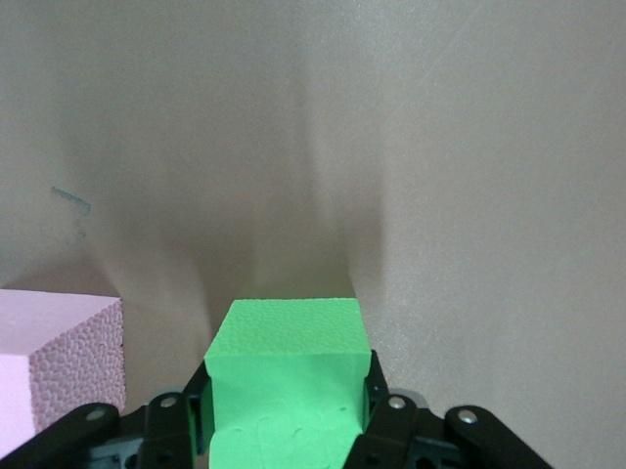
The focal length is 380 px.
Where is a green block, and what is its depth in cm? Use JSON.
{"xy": [288, 361], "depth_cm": 12.6}
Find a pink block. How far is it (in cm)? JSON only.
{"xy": [62, 354], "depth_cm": 14.7}
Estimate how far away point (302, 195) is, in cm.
17.7
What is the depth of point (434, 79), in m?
0.167
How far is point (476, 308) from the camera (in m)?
0.186
